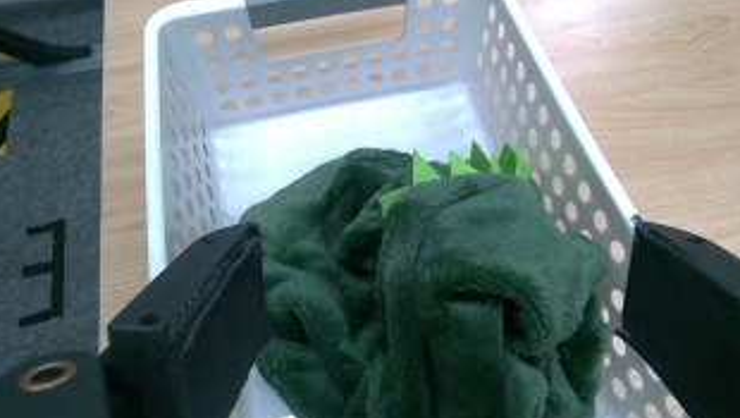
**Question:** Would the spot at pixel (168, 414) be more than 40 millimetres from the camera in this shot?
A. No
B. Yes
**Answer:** B

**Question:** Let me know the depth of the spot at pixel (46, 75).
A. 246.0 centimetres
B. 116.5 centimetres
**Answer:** B

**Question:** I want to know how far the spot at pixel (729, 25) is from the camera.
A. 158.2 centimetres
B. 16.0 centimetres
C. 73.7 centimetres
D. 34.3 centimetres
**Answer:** D

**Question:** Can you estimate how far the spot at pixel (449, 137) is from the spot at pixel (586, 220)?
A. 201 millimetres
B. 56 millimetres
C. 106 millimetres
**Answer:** C

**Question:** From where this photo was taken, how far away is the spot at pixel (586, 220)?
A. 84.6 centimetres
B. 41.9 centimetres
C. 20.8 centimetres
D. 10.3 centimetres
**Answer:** C

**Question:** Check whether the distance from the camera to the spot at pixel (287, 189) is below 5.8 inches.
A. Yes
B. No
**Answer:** B

